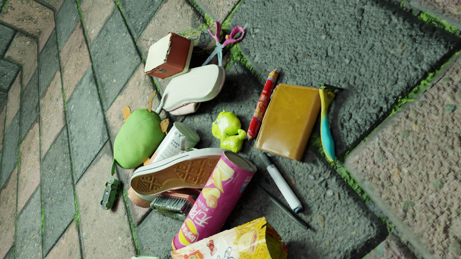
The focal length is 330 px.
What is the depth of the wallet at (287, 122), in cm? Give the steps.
Opposite edges: (301, 85), (278, 155)
Physical span across the line of sight ≈ 13.3 cm
Span in the image = sqrt((301 - 278)^2 + (155 - 85)^2) = 74 px
Distance = focal length * physical span / span in the image = 330 * 13.3 / 74 = 59.3 cm
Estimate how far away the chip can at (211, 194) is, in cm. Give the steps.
Opposite edges: (236, 153), (178, 249)
Physical span across the line of sight ≈ 20.9 cm
Span in the image = sqrt((236 - 178)^2 + (249 - 153)^2) = 112 px
Distance = focal length * physical span / span in the image = 330 * 20.9 / 112 = 61.6 cm
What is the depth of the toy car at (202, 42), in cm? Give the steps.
Opposite edges: (184, 36), (215, 25)
Physical span across the line of sight ≈ 8.5 cm
Span in the image = sqrt((215 - 184)^2 + (36 - 25)^2) = 33 px
Distance = focal length * physical span / span in the image = 330 * 8.5 / 33 = 85.0 cm
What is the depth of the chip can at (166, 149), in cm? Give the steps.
Opposite edges: (190, 127), (137, 206)
Physical span across the line of sight ≈ 22.5 cm
Span in the image = sqrt((190 - 137)^2 + (206 - 127)^2) = 95 px
Distance = focal length * physical span / span in the image = 330 * 22.5 / 95 = 78.2 cm
